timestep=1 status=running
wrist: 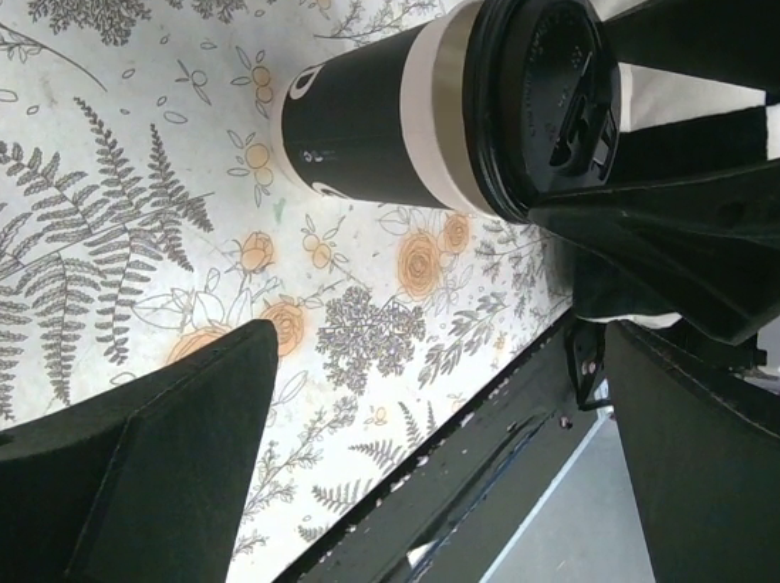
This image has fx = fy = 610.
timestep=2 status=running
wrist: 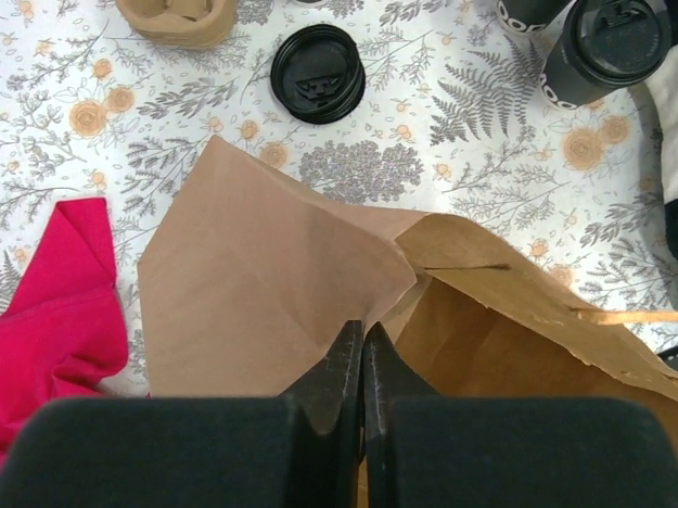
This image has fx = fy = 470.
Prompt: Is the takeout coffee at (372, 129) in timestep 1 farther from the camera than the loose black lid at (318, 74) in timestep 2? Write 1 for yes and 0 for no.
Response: 0

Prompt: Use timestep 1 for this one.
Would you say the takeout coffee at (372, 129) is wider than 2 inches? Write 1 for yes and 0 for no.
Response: 1

